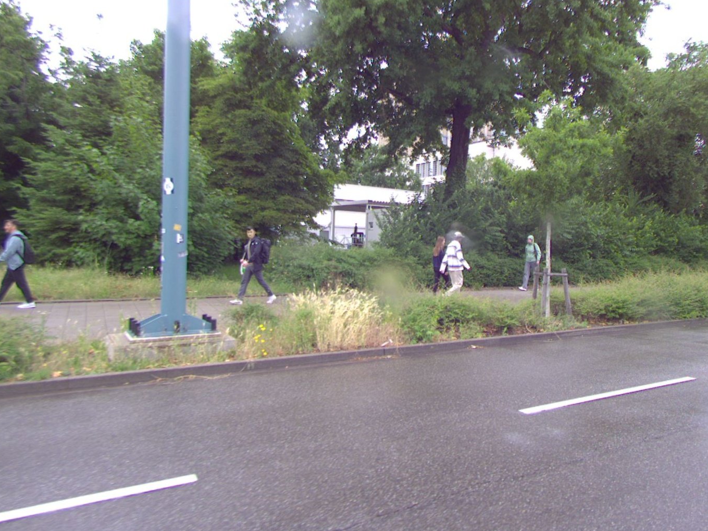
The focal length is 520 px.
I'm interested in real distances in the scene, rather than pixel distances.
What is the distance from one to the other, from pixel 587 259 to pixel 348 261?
10259mm

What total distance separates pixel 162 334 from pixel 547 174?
7.22 meters

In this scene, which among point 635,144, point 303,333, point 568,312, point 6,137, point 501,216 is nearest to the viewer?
point 303,333

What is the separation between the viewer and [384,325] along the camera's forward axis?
814cm

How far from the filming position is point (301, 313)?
7.85 metres

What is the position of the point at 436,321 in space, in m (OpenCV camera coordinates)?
(1.50, 0.96, 9.24)

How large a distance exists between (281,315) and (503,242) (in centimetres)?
1198

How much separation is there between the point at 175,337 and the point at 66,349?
5.44ft

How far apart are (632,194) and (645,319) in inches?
585

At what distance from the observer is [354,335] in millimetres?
7727

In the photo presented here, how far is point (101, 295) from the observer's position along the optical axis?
12273 millimetres

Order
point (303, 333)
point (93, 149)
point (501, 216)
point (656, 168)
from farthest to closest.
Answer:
point (656, 168), point (501, 216), point (93, 149), point (303, 333)

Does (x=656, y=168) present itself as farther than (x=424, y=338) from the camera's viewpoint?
Yes

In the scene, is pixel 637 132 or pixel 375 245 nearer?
pixel 375 245

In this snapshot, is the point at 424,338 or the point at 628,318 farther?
the point at 628,318

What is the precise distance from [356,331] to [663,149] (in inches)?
828

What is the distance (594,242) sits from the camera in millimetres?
19795

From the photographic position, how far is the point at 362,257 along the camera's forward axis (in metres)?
15.6

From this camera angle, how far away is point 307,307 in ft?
25.9

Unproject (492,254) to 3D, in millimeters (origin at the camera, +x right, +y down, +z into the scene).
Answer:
(4649, -342, 16975)

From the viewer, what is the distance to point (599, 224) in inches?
887

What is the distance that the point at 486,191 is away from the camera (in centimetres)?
1990

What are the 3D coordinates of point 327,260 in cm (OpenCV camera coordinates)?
(-72, -14, 1464)
